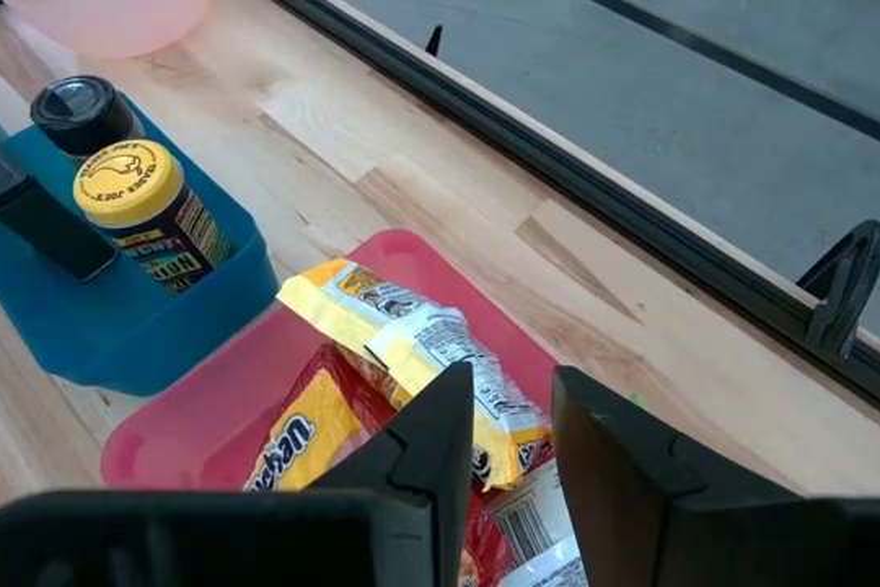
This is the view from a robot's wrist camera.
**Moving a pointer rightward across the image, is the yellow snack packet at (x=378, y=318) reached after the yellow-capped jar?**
yes

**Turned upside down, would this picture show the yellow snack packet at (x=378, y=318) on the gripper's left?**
no

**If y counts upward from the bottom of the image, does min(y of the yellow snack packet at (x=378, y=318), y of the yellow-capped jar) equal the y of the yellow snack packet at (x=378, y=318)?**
yes

